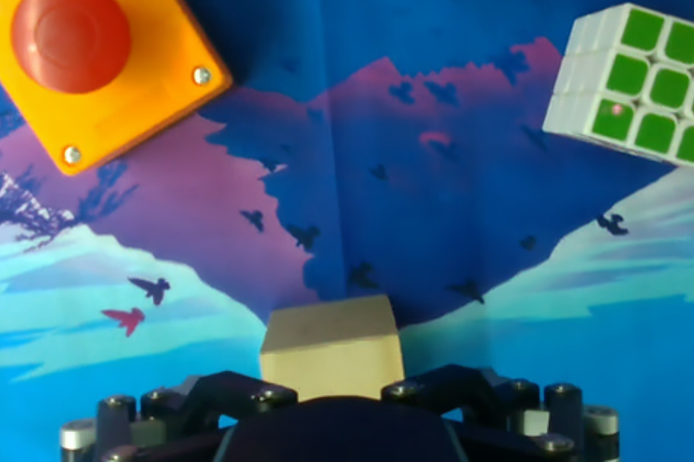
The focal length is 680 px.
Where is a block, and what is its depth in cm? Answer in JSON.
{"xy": [332, 343], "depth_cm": 27.7}
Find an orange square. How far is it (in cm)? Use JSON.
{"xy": [93, 123], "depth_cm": 26.2}
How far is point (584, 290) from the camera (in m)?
0.345
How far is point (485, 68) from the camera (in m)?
0.330
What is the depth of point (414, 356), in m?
0.345
